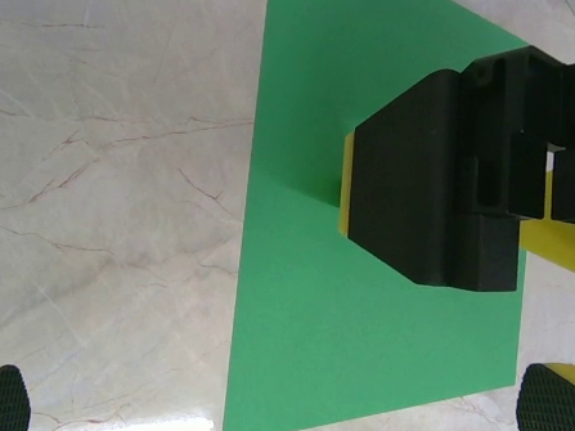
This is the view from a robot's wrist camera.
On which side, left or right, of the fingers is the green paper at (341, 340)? The answer is right.
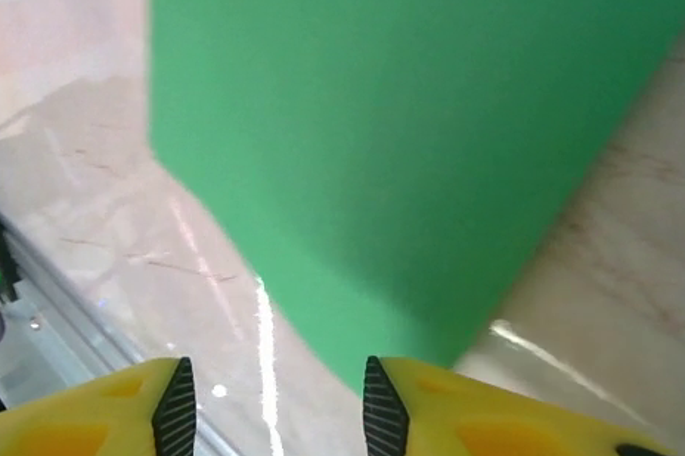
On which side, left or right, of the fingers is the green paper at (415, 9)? The answer is right.
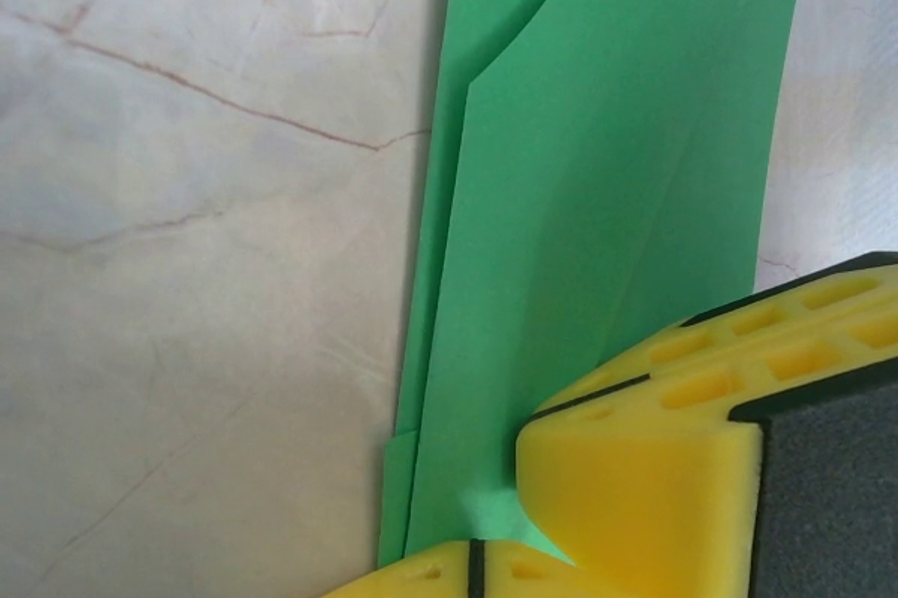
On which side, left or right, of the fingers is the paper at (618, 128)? The answer is right.
